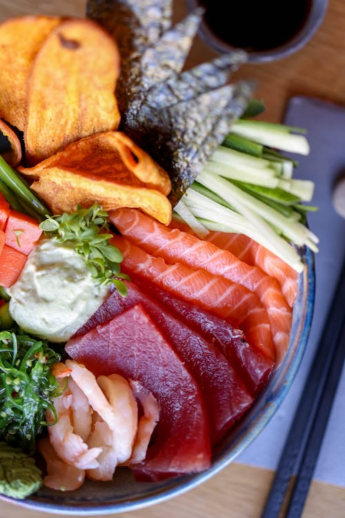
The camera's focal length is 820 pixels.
Query: Distance of the crispy nori sheet at (189, 131) from the lens? Tell me briefly.
Result: The depth of the crispy nori sheet at (189, 131) is 13.0 in.
Query: How long would the sweet potato chip at (103, 177) be if I held it up to a ruler? Tell me briefly.
Result: Measured end to end, the sweet potato chip at (103, 177) is approximately 2.4 in.
Query: From end to end, how long is the green herb garnish at (90, 242)? Tell me briefly.
Result: Measured along its longest side, the green herb garnish at (90, 242) is about 1.7 in.
Query: How far does the cooked shrimp at (68, 436) lie from the point of view of this shot? Tell me briefly.
Result: The cooked shrimp at (68, 436) is at a depth of 13.6 in.
